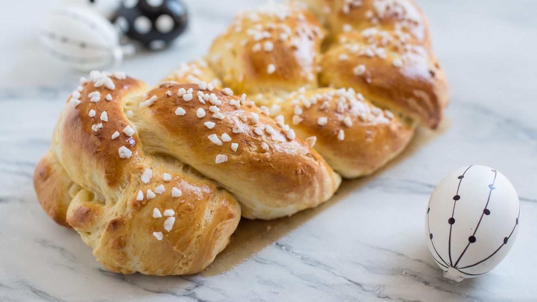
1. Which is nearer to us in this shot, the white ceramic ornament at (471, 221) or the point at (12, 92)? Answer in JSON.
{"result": "white ceramic ornament at (471, 221)"}
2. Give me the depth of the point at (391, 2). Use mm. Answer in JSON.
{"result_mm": 498}
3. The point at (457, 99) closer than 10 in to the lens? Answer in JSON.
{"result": false}
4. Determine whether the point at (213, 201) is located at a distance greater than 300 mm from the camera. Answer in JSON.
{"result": true}
